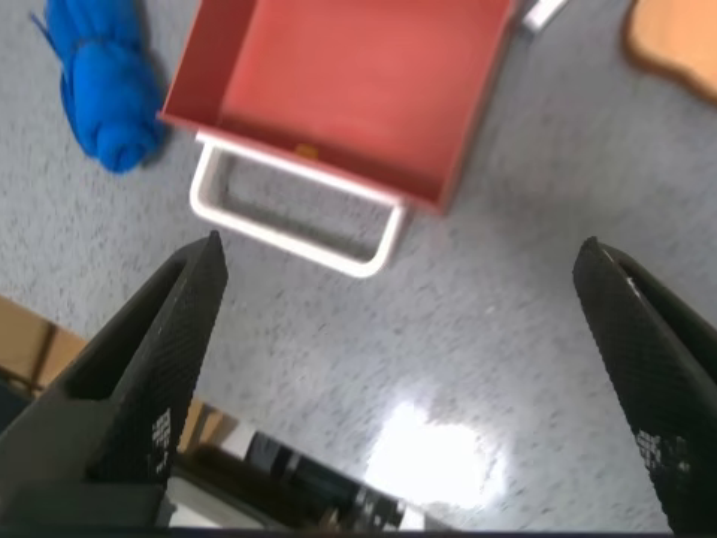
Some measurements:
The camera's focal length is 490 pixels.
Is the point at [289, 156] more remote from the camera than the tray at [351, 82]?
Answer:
no
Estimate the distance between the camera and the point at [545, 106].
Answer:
32.2 cm
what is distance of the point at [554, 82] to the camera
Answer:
32.2 cm
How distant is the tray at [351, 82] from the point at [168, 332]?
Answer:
30.3 cm
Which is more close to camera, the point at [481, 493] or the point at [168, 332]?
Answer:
the point at [168, 332]
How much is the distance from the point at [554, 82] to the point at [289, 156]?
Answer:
18.4 cm
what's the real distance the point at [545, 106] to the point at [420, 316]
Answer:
16.3 cm
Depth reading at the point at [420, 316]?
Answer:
33.4 cm
